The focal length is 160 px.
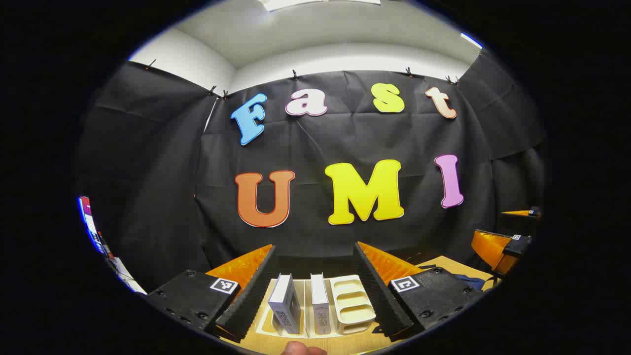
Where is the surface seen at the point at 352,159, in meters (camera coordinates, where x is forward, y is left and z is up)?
(0.644, -0.160, 0.094)

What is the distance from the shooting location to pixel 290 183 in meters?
0.655

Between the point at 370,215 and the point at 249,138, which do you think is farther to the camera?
the point at 249,138

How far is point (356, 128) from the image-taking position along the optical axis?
26.60 inches

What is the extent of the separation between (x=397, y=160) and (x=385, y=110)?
30.9cm

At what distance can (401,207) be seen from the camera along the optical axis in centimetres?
59.6

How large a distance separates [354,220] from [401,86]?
900 millimetres

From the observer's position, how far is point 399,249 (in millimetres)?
575

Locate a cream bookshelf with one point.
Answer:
[351,301]

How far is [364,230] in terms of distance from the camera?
0.599 m

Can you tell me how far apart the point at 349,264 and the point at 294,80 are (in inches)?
46.62

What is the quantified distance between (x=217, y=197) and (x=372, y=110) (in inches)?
35.74

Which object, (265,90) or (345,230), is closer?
(345,230)

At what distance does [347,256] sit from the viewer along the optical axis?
590 millimetres

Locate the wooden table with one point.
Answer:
(340, 344)

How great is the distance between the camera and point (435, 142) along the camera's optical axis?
0.581 metres

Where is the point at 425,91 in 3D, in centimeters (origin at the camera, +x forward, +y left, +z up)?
(62.0, -66.4, 60.0)

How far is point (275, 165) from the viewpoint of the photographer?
0.685 metres

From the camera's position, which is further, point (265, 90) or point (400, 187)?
point (265, 90)
